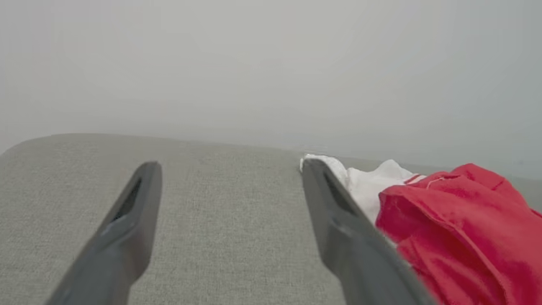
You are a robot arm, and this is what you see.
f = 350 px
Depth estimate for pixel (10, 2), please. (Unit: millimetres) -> I'd say 496 mm.
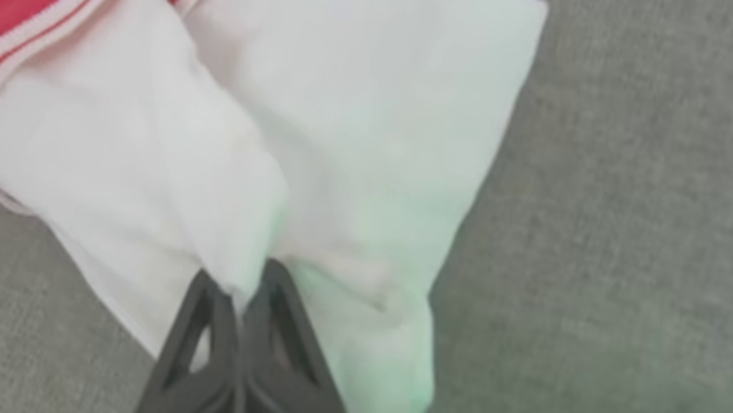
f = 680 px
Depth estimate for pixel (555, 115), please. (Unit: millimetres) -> I'd say 162 mm.
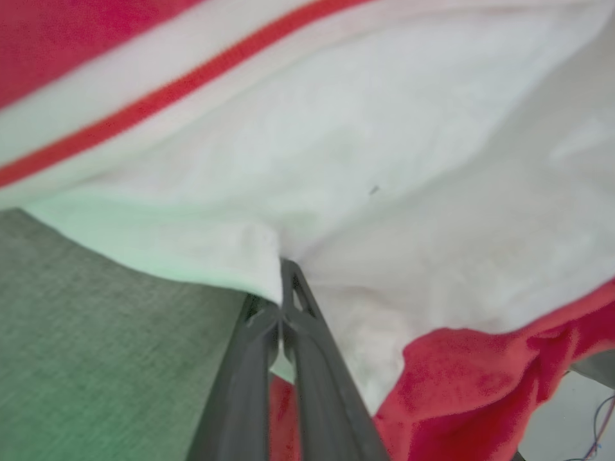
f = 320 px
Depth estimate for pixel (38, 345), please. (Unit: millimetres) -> I'd say 80 mm.
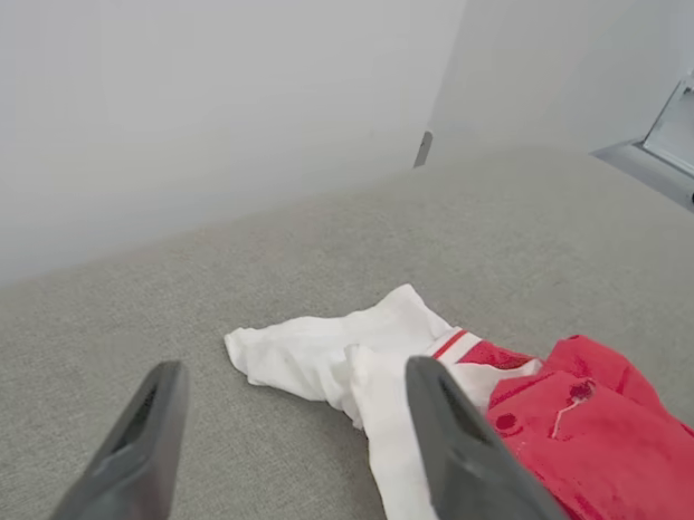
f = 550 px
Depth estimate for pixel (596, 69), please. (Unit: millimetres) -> I'd say 1079 mm.
